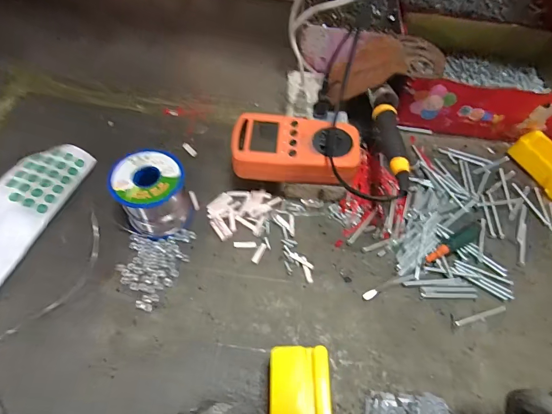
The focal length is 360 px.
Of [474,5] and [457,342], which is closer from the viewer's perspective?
[457,342]

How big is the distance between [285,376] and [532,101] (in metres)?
0.419

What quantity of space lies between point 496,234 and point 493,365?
5.53 inches

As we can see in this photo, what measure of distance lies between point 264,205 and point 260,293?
9.7 centimetres

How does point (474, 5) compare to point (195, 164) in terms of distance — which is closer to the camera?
point (195, 164)

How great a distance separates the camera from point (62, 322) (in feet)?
1.052

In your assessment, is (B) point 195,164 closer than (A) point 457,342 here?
No

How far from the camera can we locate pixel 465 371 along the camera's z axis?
31.6 cm

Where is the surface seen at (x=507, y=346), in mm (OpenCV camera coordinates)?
(214, 129, 328)

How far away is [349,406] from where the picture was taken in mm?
297

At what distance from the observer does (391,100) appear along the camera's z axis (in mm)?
411

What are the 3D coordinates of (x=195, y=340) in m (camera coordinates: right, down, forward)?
(-0.071, 0.117, 0.319)

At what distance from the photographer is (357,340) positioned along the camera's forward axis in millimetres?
326

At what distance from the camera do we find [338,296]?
347 mm

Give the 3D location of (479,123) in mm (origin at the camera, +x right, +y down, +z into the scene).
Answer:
(259, -106, 452)

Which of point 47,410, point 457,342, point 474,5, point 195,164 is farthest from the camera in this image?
point 474,5

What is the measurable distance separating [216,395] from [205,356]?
33 millimetres

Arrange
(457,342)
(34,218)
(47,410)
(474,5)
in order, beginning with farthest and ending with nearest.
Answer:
(474,5), (34,218), (457,342), (47,410)

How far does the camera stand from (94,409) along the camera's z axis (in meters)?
0.284

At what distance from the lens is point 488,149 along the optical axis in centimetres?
46.2

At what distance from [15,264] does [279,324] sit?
0.822 feet

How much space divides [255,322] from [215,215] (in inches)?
4.68

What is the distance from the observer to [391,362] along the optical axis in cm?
31.7
